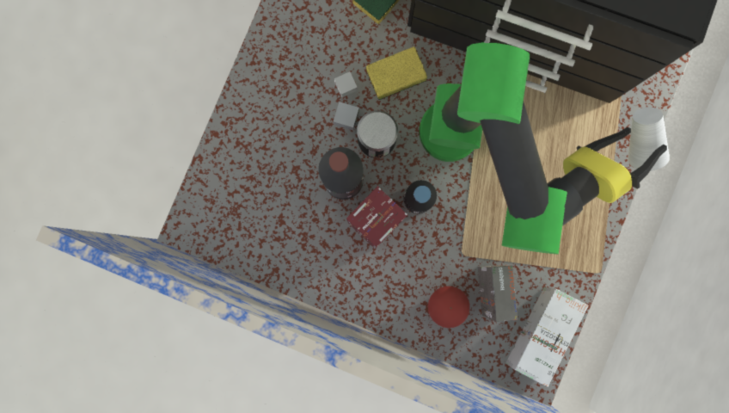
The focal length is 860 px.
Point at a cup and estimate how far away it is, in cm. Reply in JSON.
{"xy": [647, 138], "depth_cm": 138.3}
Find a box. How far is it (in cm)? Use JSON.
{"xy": [547, 335], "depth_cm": 153.0}
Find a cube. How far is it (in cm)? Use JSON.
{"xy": [346, 84], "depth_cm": 163.1}
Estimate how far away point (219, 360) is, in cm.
247.1
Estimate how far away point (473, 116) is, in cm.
120.5
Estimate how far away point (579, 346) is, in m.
2.472
